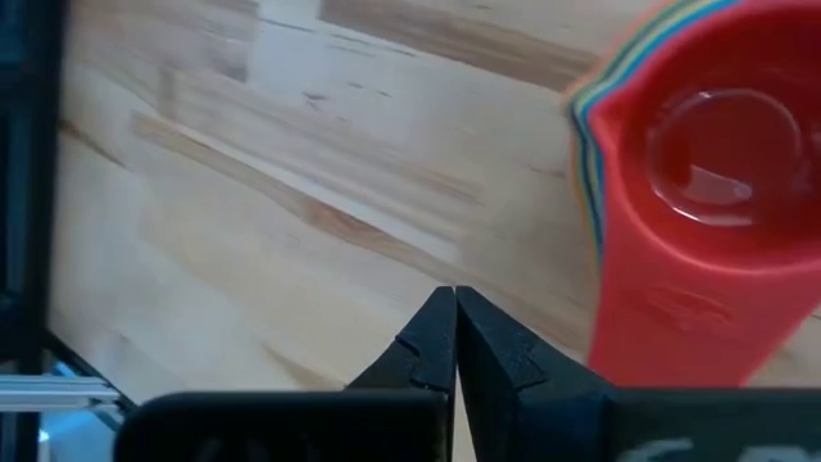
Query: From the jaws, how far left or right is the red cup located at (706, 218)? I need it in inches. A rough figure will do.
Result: right 3
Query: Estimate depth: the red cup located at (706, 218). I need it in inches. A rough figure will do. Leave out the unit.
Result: 5
